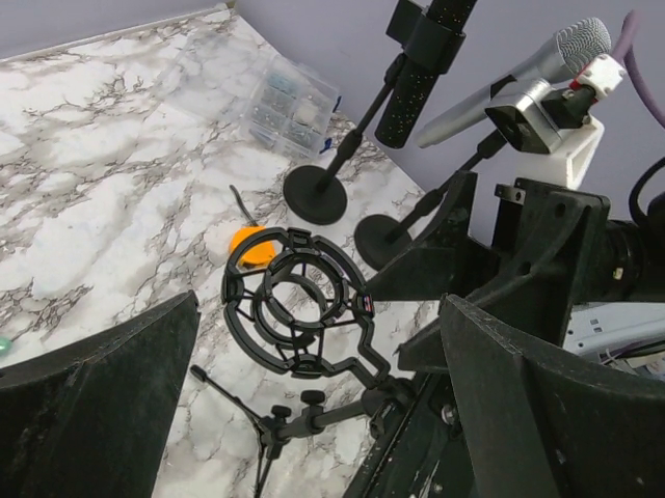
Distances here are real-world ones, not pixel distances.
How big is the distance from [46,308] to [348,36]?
0.658 metres

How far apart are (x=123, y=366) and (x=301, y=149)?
2.052 feet

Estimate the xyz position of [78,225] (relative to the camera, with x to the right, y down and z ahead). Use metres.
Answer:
(-0.309, -0.034, 0.484)

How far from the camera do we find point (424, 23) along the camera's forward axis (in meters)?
0.388

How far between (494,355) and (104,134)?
0.610 m

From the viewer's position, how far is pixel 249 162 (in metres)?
0.645

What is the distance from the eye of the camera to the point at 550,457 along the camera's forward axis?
0.075 metres

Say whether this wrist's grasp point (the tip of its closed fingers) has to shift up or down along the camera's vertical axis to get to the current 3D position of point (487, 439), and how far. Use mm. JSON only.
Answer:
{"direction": "down", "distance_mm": 29}

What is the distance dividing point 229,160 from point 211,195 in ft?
0.251

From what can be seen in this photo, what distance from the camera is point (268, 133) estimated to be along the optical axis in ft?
2.229

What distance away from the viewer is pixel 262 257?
55.0cm

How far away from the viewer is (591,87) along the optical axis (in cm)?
21.6

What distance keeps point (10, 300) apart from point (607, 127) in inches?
32.05

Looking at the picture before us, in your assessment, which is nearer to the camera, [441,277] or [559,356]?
[559,356]

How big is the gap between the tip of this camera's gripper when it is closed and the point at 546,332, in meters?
0.135

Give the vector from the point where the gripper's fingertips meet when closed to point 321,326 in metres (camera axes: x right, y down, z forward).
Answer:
(-0.001, 0.022, 0.082)

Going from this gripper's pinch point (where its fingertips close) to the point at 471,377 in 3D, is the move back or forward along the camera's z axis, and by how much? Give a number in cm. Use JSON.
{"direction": "back", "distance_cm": 3.2}

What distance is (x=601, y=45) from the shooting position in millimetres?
368

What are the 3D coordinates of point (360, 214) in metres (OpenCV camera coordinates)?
(0.042, -0.068, 0.697)

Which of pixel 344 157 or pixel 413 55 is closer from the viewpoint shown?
pixel 413 55

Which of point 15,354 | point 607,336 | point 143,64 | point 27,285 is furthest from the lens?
point 143,64

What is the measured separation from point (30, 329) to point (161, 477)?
203 mm

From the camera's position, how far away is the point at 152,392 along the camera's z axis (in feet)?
0.373

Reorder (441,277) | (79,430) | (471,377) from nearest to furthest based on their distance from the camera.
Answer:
(79,430), (471,377), (441,277)

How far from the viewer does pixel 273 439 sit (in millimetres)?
400

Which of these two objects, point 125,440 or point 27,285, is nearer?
point 125,440

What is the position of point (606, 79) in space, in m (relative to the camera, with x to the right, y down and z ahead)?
(0.144, -0.093, 0.214)
